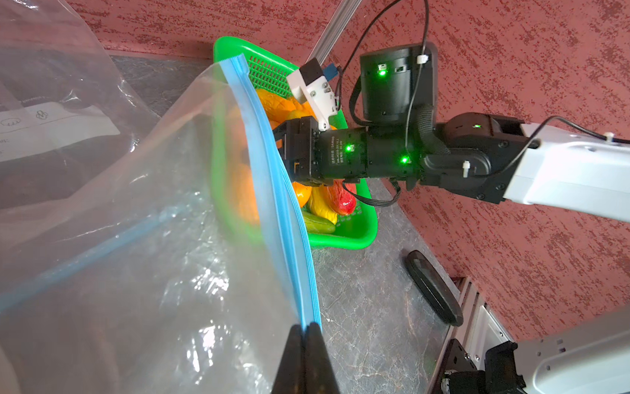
Q1. Work out how far the white label seen at (34, 131) is from the camera's viewpoint. [metres] Number only.
A1. 0.280

Q2. At what distance from the camera does the surface at (80, 101) appear? [metres] Number only.
A2. 0.328

Q3. camera to the surface at (473, 211) distance pls
[metres] Number only.
A3. 0.638

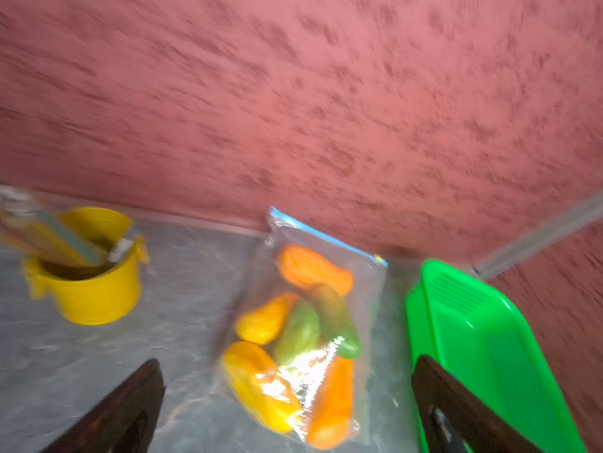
Q4. Work out how far the bag seen at (320, 313) is from the camera's viewpoint. [metres] Number only.
A4. 0.390

Q5. At what distance from the camera does the cup seen at (97, 282) appear? [metres] Number only.
A5. 0.256

Q6. camera to the surface at (542, 136) distance pls
[metres] Number only.
A6. 0.458

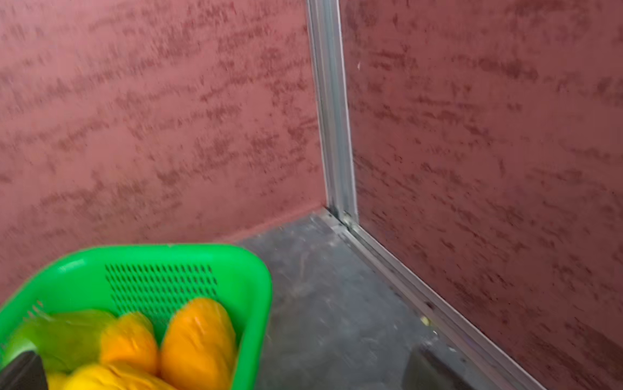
Q7. Work out how far the surface at (137, 338) is from the camera's viewpoint. [metres] Number only.
A7. 0.301

Q8. At what distance from the camera does the surface at (263, 107) appear? [metres] Number only.
A8. 0.507

Q9. camera to the surface at (418, 100) distance pls
[metres] Number only.
A9. 0.411

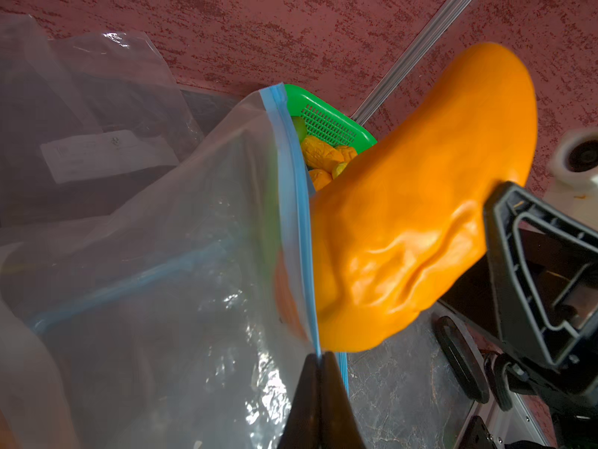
Q10. Work out how far the surface at (409, 296) is from the camera's viewpoint. [metres] Number only.
A10. 0.100

Q11. At what distance from the camera does the surface at (426, 436) appear? [metres] Number only.
A11. 0.395

Q12. camera to the surface at (49, 19) distance pls
[metres] Number only.
A12. 0.349

